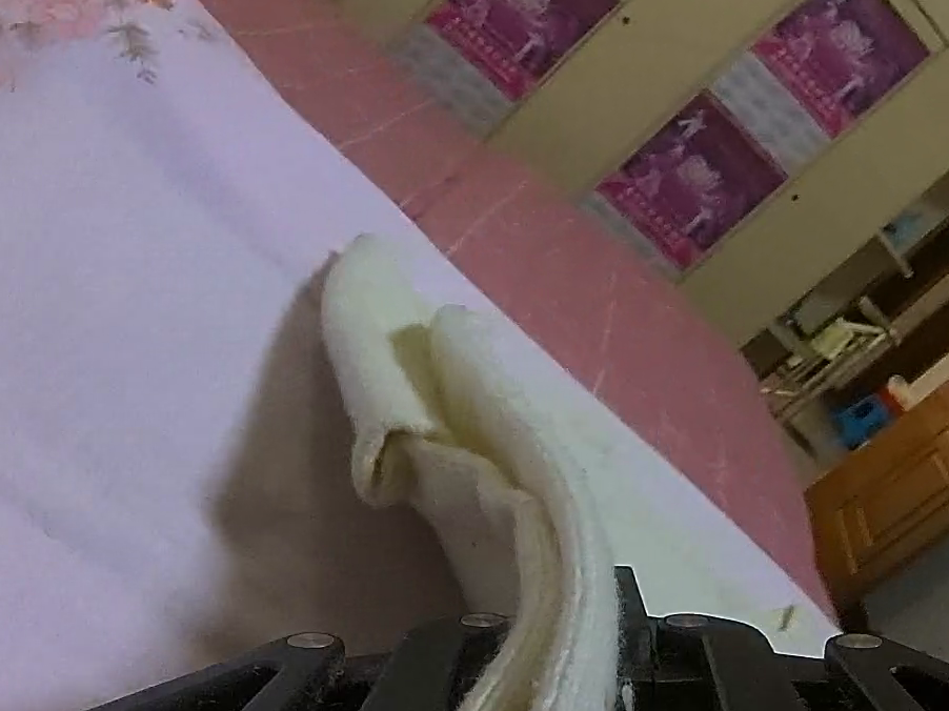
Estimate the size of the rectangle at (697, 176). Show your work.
Real size ≈ 46.5 cm
Endpoints: (638, 231), (746, 132)
Size in pixels = √((746 - 638)² + (231 - 132)²) = 147 px
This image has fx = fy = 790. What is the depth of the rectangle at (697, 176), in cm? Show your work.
Distance from the camera = focal length · real size / size in pixels = 790 · 46.5 / 147 = 249.9 cm
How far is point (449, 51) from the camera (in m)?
2.166
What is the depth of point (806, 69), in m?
2.168
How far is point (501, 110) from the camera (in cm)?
226.5
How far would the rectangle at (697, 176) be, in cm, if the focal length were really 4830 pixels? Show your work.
Distance from the camera = focal length · real size / size in pixels = 4830 · 46.5 / 147 = 1527.9 cm
